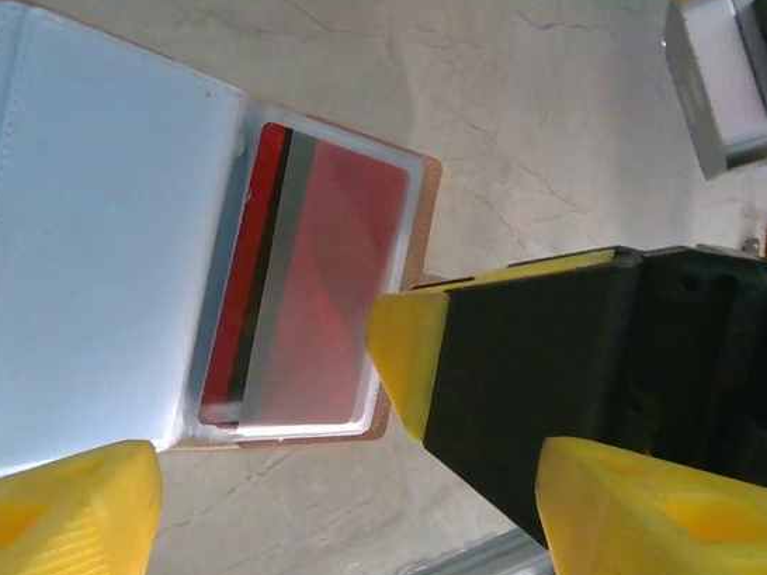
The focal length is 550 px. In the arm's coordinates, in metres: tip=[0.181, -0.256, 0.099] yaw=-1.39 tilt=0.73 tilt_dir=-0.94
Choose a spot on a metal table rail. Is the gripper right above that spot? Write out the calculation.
Metal table rail: pixel (464, 570)
Going straight down, the gripper lands at: (184, 361)
Error right in the image ~ 0.132 m
Error up in the image ~ -0.135 m
Image right, in the arm's axes = (cos(yaw), sin(yaw)) = (cos(-1.39), sin(-1.39)) = (0.180, -0.984)
Image up, in the arm's axes = (-sin(yaw), cos(yaw)) = (0.984, 0.180)
Move = error right * image right + error up * image up = 0.132 * (0.180, -0.984) + (-0.135) * (0.984, 0.180) = (-0.109, -0.154) m
New position = tip + move = (0.181, -0.256) + (-0.109, -0.154) = (0.072, -0.410) m
Distance to move = sqrt((-0.109)**2 + (-0.154)**2) = 0.189 m
Lined up (within 0.02 m)? 0.189 >= 0.02, so no
